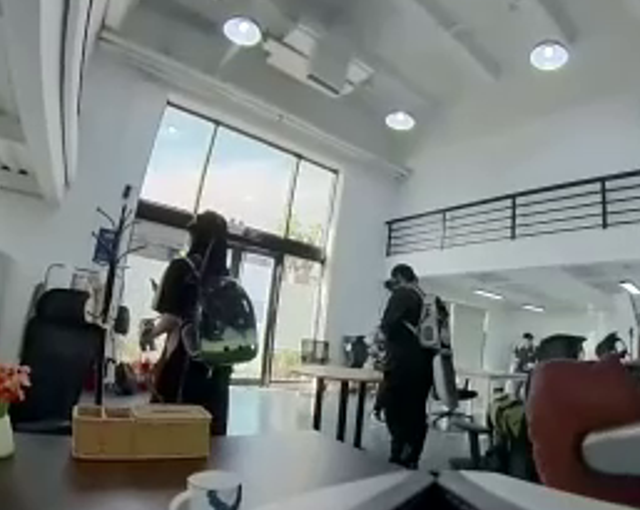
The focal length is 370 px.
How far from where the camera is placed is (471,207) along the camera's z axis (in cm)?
599.6

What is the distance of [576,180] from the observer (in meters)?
4.433

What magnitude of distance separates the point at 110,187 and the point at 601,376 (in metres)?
6.412

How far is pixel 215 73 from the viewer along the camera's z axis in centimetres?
610.2

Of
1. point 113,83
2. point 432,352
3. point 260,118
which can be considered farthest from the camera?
point 260,118

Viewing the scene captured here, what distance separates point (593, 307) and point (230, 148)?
22.082ft

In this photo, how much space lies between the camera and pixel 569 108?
4.718 m

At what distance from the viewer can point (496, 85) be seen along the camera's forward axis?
5928mm

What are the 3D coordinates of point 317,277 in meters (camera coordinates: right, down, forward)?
(-0.057, 0.423, 7.199)

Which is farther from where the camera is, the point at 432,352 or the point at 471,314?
the point at 471,314

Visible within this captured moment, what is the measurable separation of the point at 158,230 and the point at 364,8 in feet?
15.340

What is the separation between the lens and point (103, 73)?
553.3 cm

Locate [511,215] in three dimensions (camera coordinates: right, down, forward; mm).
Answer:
(2922, -663, 5264)

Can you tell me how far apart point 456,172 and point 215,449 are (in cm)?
647.3

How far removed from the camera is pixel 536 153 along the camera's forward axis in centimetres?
510.9

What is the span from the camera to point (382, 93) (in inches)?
269.45

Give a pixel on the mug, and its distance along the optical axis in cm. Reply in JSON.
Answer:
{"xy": [207, 501], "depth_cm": 46.9}

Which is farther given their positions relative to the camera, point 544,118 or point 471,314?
point 471,314
